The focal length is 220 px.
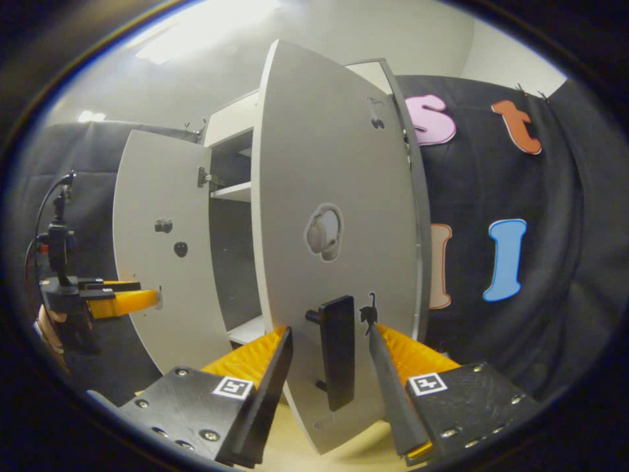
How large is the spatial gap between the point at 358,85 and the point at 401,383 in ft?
1.143

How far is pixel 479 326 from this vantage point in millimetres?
459

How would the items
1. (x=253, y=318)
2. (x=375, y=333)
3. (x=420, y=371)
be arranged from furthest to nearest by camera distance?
(x=253, y=318)
(x=375, y=333)
(x=420, y=371)

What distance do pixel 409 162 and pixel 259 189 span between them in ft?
0.831

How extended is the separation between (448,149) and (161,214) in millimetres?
771

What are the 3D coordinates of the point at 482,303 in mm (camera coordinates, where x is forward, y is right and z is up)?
(459, 508, -231)

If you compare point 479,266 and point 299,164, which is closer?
point 299,164

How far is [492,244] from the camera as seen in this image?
44.6 centimetres

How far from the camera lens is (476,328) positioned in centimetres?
46.4

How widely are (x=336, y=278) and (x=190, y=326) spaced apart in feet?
1.464

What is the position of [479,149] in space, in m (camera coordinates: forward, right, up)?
(0.440, 0.490, 0.306)

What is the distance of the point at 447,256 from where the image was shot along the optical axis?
509 mm

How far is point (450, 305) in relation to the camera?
506 mm

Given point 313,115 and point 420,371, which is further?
point 313,115

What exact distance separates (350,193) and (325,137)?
0.063m

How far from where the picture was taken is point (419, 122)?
0.509 meters

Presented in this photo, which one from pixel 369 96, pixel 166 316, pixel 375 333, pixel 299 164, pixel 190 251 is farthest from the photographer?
pixel 190 251

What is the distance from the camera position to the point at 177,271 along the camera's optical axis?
1.318 ft

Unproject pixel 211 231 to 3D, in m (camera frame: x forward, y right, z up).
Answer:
(0.516, -0.276, 0.016)

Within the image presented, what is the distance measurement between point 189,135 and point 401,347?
1.199 metres

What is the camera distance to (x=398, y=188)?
0.823ft

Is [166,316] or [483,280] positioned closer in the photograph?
[166,316]

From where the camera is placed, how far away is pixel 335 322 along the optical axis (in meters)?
0.143
